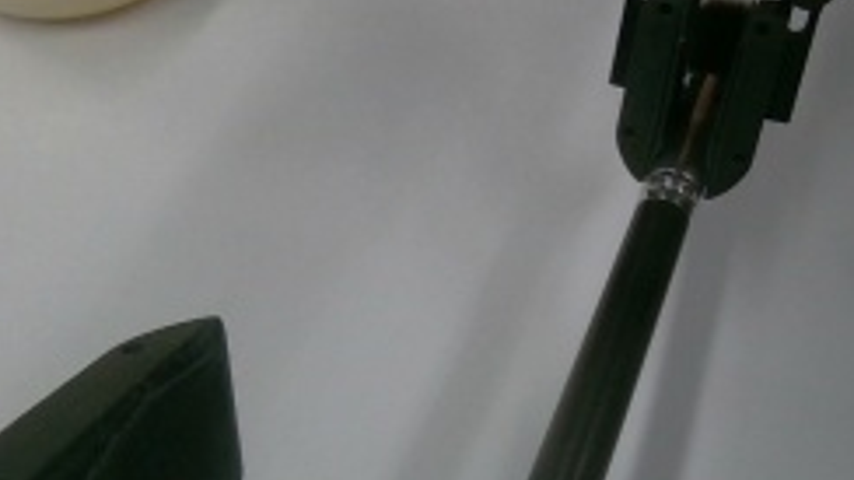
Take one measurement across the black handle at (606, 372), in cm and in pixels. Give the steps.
Physical size ≈ 1.1 cm
Endpoints: (576, 361), (635, 384)
Size in pixels = √((635 − 576)² + (384 − 361)²) = 63 px
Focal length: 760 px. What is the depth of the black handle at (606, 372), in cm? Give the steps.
Distance from the camera = focal length × physical size / size in pixels = 760 × 1.1 / 63 = 13.3 cm
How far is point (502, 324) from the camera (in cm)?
21.6
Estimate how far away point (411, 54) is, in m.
0.278
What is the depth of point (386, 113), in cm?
26.1
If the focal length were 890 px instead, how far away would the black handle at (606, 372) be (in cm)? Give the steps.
Distance from the camera = focal length × physical size / size in pixels = 890 × 1.1 / 63 = 15.5 cm
